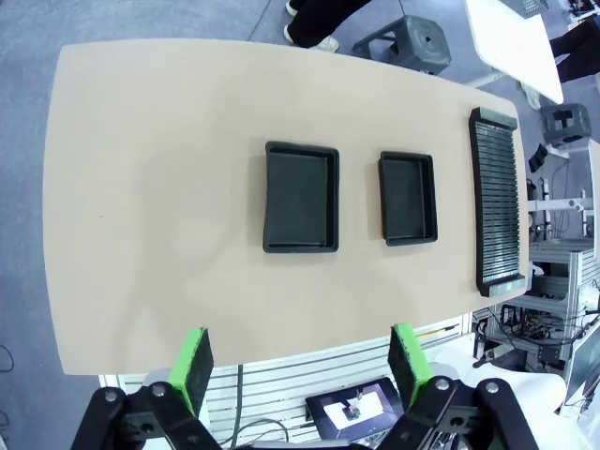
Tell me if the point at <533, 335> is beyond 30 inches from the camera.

Yes.

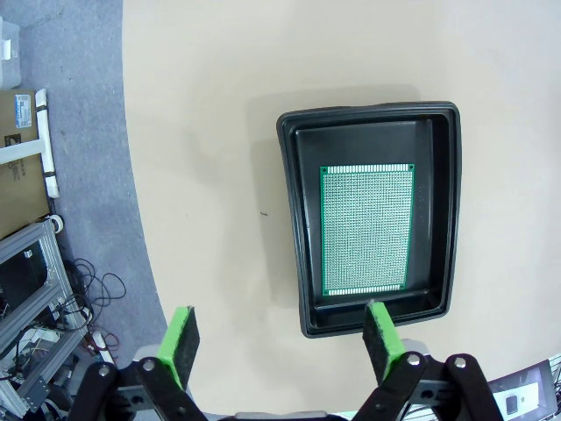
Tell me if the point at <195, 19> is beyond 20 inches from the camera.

No.

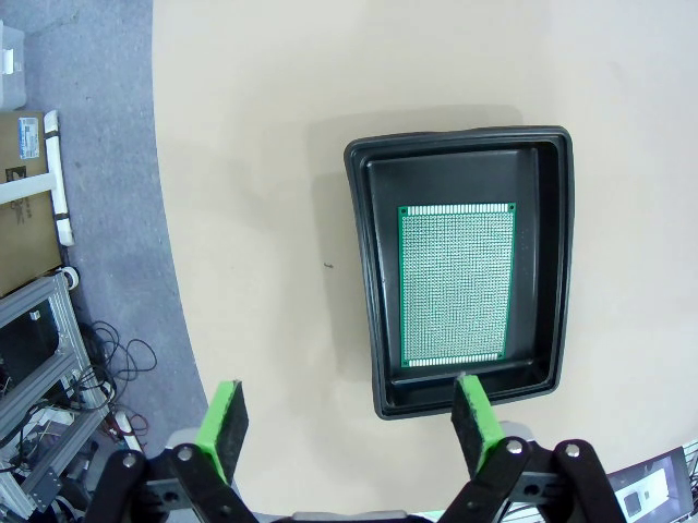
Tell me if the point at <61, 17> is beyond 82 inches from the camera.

No.

